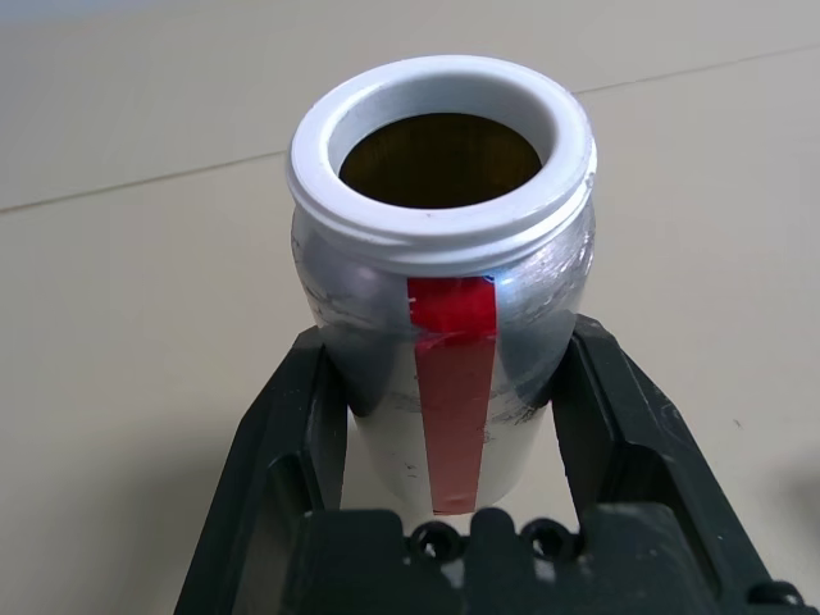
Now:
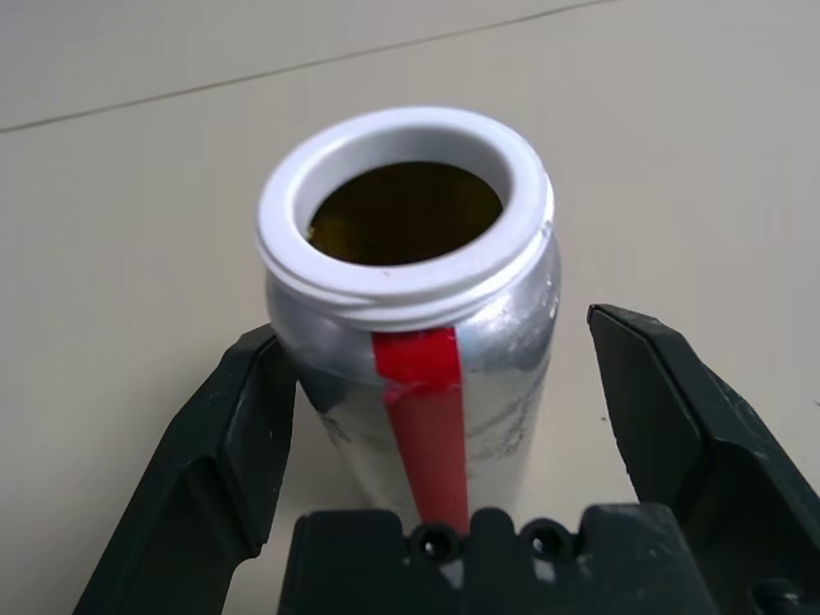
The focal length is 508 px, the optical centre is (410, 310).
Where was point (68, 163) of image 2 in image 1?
[26, 237]
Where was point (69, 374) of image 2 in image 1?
[56, 455]
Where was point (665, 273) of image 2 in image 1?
[621, 322]
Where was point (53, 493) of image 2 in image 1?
[52, 584]
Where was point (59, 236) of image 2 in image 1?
[25, 312]
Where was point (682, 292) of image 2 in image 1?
[638, 338]
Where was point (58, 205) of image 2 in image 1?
[20, 281]
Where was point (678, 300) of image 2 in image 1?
[636, 345]
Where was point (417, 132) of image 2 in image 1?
moved
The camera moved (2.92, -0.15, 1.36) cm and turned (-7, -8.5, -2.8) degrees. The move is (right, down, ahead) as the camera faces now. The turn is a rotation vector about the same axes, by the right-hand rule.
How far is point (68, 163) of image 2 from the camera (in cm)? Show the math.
Same point in image 1: (26, 237)
Lens distortion: small
Without the rotation = (26, 237) rotated by (7, 8.5, 2.8) degrees = (130, 166)
Disparity in x = 130 - 68 = 62 px
Pixels from centre = 130 - 410 = -280 px
Depth = (focal length × move right - pixels from centre × move ahead) / disparity = (508 × 2.92 - (-280) × 1.36) / 62 = (1483.36 - (-380.8)) / 62 = 1864.16 / 62 = 30.1 cm
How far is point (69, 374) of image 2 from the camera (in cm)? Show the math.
Same point in image 1: (56, 455)
Lens distortion: small
Without the rotation = (56, 455) rotated by (7, 8.5, 2.8) degrees = (160, 367)
Disparity in x = 160 - 69 = 91 px
Pixels from centre = 160 - 410 = -250 px
Depth = (focal length × move right - pixels from centre × move ahead) / disparity = (508 × 2.92 - (-250) × 1.36) / 91 = (1483.36 - (-340)) / 91 = 1823.36 / 91 = 20.0 cm
